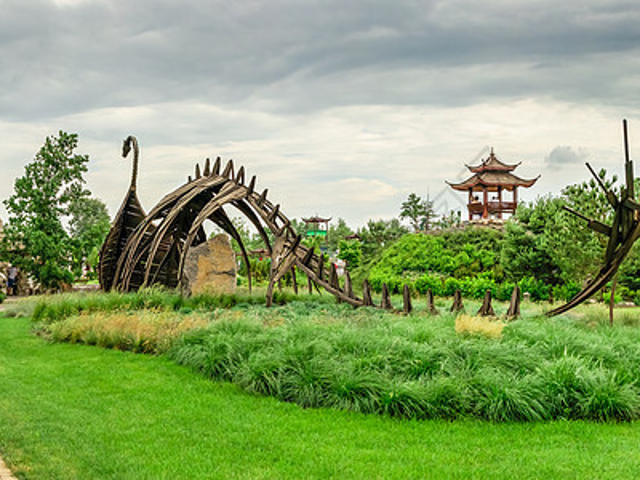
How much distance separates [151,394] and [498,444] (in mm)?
4289

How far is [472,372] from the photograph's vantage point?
26.4 ft

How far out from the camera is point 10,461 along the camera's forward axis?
661 centimetres

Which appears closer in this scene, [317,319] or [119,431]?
[119,431]

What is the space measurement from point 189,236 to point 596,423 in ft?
34.6

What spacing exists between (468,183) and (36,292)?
1093 inches

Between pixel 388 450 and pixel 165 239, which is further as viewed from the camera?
pixel 165 239

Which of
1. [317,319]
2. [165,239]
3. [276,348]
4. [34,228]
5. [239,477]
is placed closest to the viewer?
[239,477]

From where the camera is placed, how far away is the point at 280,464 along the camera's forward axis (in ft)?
20.0

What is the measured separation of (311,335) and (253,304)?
20.0 ft

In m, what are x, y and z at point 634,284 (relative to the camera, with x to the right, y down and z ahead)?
(11.03, 1.56, 25.75)

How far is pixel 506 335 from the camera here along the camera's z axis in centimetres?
975

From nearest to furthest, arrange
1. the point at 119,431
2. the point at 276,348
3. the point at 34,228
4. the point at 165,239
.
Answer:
the point at 119,431 < the point at 276,348 < the point at 165,239 < the point at 34,228

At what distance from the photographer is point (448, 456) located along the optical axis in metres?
6.13

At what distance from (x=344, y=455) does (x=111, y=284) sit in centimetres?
1484

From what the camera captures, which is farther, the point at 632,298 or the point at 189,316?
the point at 632,298

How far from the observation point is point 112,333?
1299 centimetres

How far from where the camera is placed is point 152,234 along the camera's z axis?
1869cm

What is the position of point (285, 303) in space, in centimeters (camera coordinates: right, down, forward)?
(-70, 135, 1654)

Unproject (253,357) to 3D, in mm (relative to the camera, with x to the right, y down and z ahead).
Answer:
(-792, 1437, 9554)

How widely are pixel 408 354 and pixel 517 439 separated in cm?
232

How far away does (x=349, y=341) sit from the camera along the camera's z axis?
9.45 m

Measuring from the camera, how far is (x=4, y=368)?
11.6 meters
